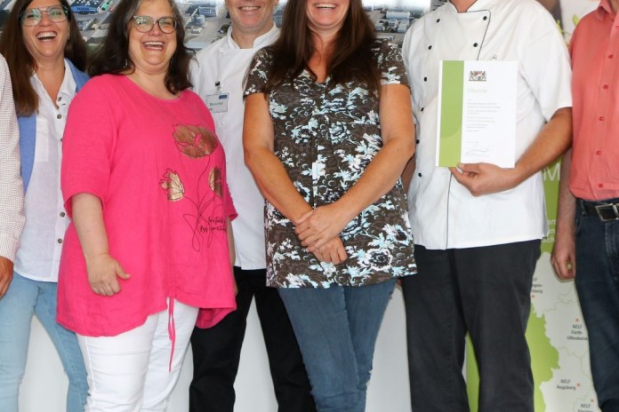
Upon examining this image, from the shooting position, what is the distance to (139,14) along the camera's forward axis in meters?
2.34

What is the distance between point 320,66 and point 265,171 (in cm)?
39

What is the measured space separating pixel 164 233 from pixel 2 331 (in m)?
0.78

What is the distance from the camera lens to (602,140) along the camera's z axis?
2385 mm

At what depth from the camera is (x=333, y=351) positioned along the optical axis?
2314 mm

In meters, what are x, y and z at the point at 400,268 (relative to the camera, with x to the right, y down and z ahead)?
(0.25, 0.18, 2.31)

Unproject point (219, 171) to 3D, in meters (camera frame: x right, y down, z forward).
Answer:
(-0.28, -0.10, 2.41)

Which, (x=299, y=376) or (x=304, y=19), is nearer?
(x=304, y=19)

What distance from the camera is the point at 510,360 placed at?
8.14 feet

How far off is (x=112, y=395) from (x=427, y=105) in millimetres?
1294

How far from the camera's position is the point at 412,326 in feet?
8.49

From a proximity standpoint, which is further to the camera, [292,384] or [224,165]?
[292,384]

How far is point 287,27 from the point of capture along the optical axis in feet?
7.99

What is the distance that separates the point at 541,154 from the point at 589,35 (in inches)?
16.8

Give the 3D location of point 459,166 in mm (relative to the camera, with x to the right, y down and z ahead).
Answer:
(451, -122, 2477)

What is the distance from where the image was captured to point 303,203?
2.24m

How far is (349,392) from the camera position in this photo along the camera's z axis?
2.35m

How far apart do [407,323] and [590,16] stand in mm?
1131

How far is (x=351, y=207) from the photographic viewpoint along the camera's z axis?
7.27 ft

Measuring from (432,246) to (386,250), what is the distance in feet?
0.90

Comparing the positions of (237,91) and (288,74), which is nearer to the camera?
(288,74)
